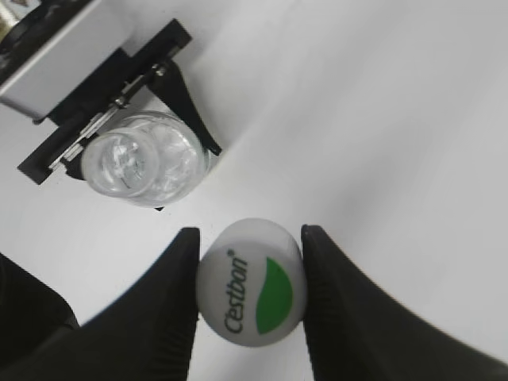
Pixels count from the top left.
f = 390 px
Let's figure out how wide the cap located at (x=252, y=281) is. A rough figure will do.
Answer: About 3 cm.
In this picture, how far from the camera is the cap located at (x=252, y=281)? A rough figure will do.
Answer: About 10 cm.
